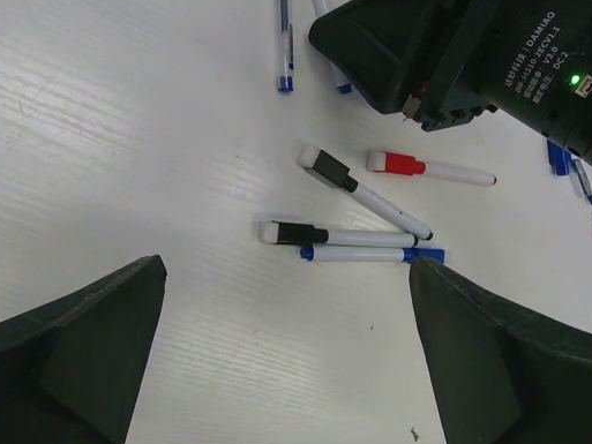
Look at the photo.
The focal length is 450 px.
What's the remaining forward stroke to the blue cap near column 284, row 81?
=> about 136 millimetres
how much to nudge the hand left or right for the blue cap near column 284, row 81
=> left: 5 millimetres
